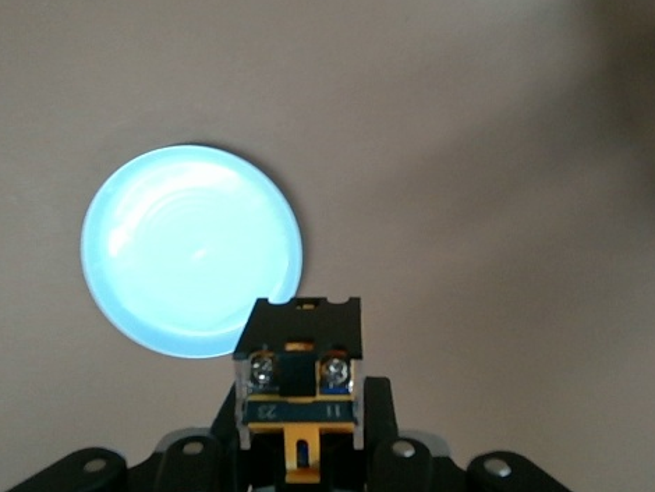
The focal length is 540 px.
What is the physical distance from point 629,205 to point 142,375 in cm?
46.1

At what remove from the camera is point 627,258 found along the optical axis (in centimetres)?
47.1

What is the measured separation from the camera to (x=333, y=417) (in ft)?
0.379

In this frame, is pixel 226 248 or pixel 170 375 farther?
pixel 170 375

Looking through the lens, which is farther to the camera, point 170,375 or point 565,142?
point 170,375

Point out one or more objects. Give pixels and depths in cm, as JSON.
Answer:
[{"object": "orange switch", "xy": [298, 386], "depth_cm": 11.6}]

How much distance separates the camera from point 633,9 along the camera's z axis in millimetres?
423

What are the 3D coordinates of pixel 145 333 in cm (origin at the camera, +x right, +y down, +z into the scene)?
(-15.9, 7.6, 48.1)

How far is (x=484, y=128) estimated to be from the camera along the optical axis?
44.7 centimetres

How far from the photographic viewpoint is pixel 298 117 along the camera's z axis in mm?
448

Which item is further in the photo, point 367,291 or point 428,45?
point 367,291

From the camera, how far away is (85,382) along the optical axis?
1.659ft

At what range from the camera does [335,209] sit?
1.527ft

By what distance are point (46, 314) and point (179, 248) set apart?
13.8 cm

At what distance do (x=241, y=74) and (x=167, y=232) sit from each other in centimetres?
14.7

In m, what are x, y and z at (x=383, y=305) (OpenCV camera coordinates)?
(0.051, 0.053, 0.484)

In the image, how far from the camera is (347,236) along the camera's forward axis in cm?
47.1

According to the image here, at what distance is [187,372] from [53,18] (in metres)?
0.321
